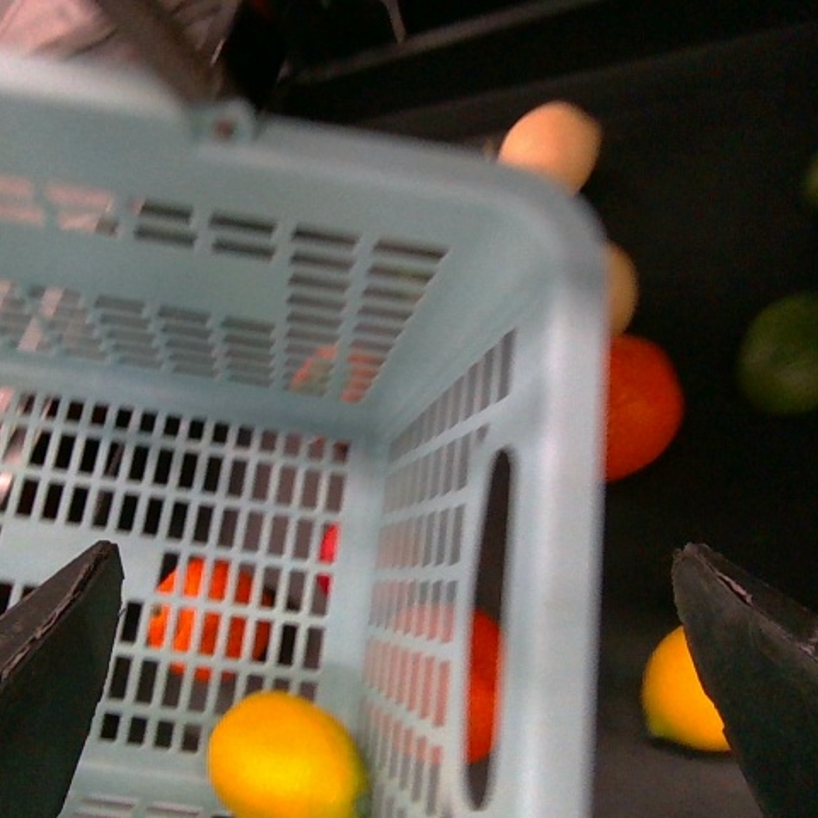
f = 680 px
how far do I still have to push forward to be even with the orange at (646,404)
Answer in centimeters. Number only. 28.6
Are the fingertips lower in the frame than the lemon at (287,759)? no
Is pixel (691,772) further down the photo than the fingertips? yes
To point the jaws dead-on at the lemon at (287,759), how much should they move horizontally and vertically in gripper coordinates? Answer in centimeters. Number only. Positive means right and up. -3.0, -20.5
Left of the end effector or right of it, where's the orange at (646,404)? right
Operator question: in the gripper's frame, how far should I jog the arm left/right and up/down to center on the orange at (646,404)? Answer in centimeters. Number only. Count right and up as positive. 17.9, -13.0
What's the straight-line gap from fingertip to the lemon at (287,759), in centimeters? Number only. 23.1
